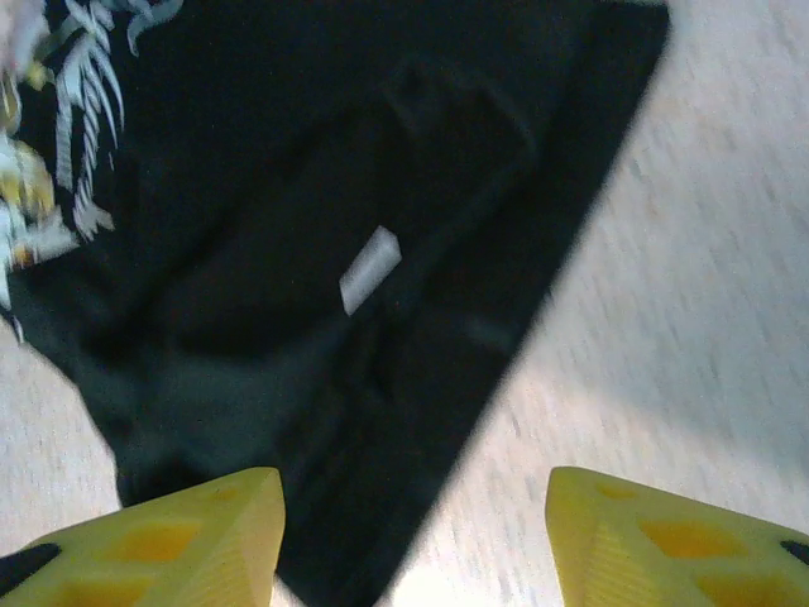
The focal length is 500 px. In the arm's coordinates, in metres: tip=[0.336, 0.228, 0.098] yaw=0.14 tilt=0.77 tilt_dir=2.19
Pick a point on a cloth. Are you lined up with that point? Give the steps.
Cloth: pixel (301, 133)
Spot straight below the gripper: (515, 455)
Error right in the image ≈ -0.069 m
Error up in the image ≈ 0.121 m
Image right, in the arm's axes = (cos(yaw), sin(yaw)) = (cos(0.14), sin(0.14)) = (0.990, 0.140)
Image up, in the arm's axes = (-sin(yaw), cos(yaw)) = (-0.140, 0.990)
Move = error right × image right + error up × image up = -0.069 × (0.990, 0.140) + 0.121 × (-0.140, 0.990) = (-0.085, 0.110) m
Target = tip + move = (0.336, 0.228) + (-0.085, 0.110) = (0.251, 0.338) m
Distance to move = √((-0.085)² + 0.110²) = 0.139 m
Lined up (within 0.02 m)? 0.139 ≥ 0.02, so no
